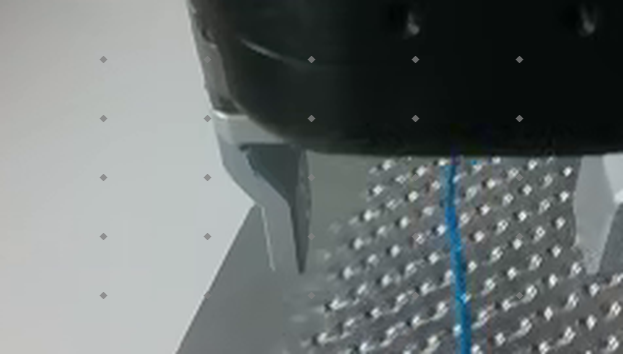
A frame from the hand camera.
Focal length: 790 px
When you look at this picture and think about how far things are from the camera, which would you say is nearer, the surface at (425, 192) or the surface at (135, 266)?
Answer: the surface at (425, 192)
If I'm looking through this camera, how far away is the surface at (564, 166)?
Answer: About 0.44 m from the camera.
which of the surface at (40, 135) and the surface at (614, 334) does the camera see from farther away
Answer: The surface at (40, 135) is further away.
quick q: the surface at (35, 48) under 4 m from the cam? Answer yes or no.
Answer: Yes
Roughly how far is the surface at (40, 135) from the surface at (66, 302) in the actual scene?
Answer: Roughly 0.40 m.
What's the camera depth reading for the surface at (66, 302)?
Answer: The camera is 1.30 m from the surface at (66, 302).
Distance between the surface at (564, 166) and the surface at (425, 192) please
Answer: Close to 0.08 m.
